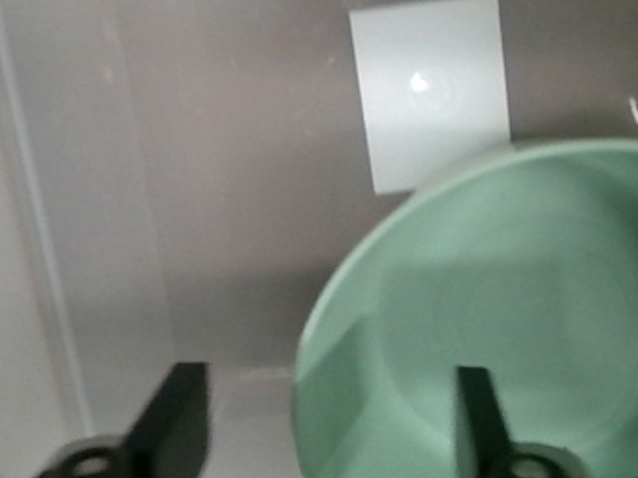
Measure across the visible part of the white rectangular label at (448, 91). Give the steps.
Physical size ≈ 3.7 cm
Edge pixels: (359, 103), (507, 84)
Size in pixels = √((507 - 359)² + (103 - 84)²) = 149 px
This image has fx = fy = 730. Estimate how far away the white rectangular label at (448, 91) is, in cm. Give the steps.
Depth = focal length · physical size / size in pixels = 730 · 3.7 / 149 = 18.1 cm
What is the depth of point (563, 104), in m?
0.180
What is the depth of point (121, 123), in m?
0.185
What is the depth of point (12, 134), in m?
0.185
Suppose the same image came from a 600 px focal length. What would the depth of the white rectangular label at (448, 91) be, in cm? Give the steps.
Depth = focal length · physical size / size in pixels = 600 · 3.7 / 149 = 14.9 cm
